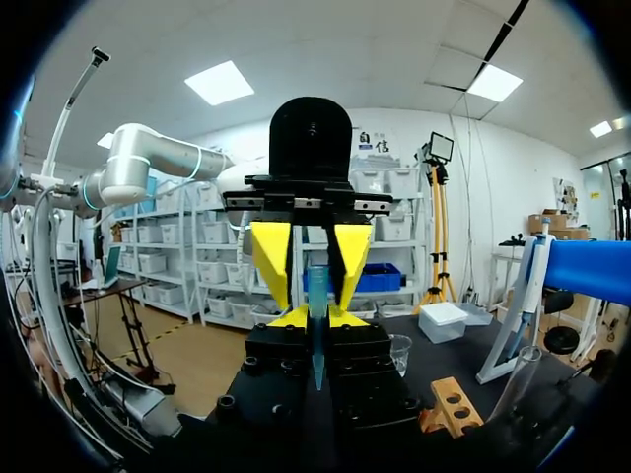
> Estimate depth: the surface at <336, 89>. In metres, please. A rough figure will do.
1.94 metres
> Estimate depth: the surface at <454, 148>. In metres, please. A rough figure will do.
2.13 metres
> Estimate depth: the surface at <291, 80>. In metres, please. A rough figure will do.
1.76 metres
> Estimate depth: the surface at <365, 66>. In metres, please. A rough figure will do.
1.53 metres
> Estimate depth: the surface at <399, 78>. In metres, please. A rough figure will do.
1.64 metres
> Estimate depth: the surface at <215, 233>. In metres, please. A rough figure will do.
2.02 metres
